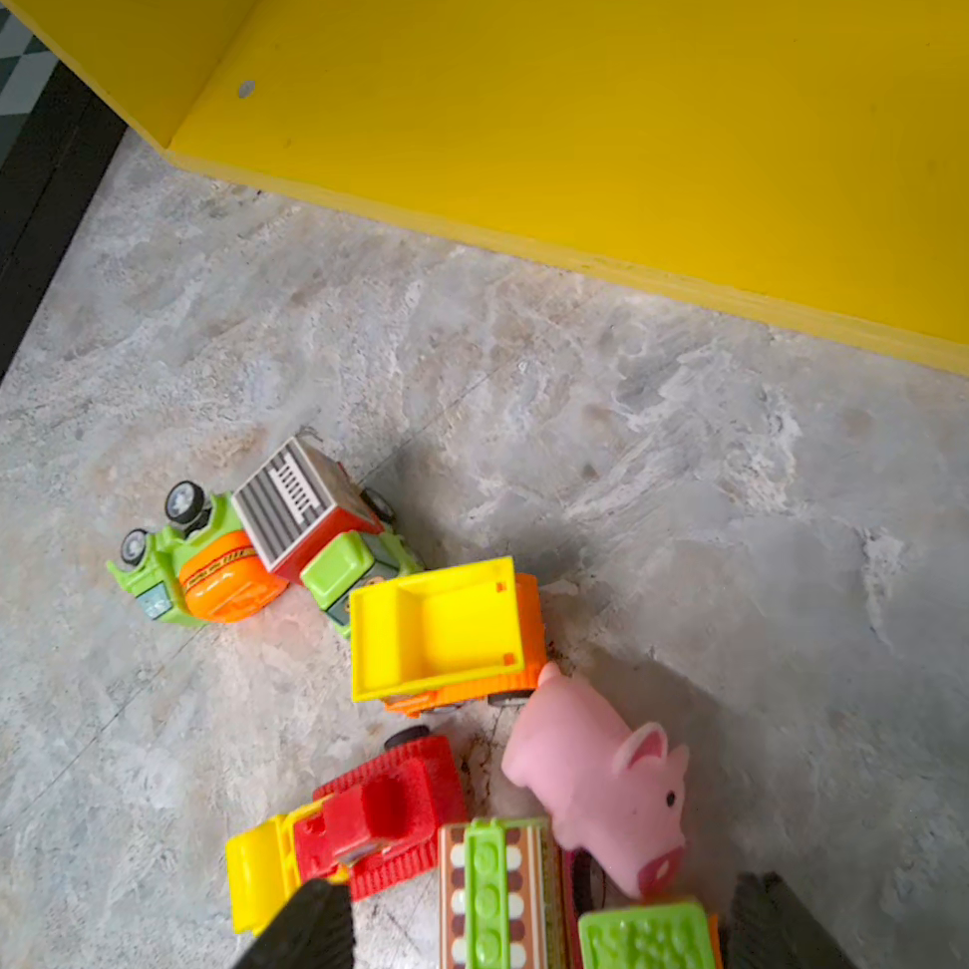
Should you shift left or right to be lined up with the pig? Answer: Right
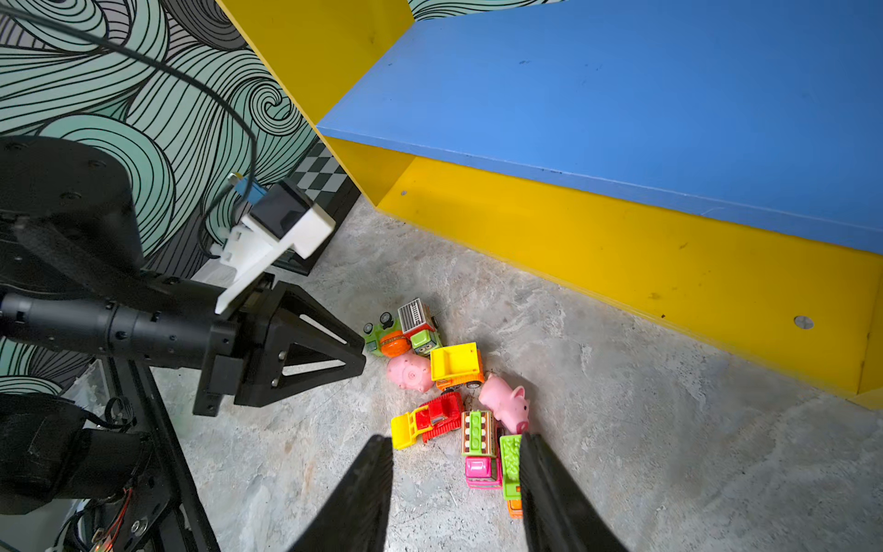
Should you shift left or right to be lined up with the pink pig at <504, 399>? Answer: Right
